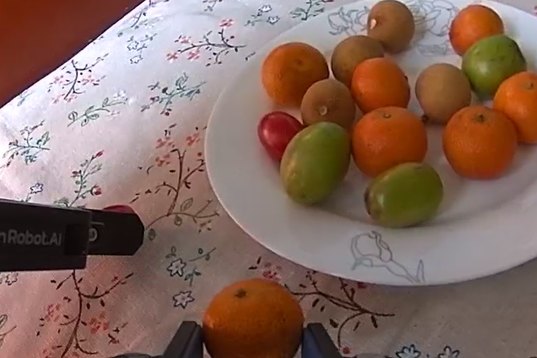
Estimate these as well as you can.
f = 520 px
How about the green fruit near (316, 158), does it exceed 1 cm across? Reply YES or NO.
Answer: YES
Would you say the brown kiwi near (389, 18) or the white plate is farther from the camera? Answer in a sentence.
Answer: That's the brown kiwi.
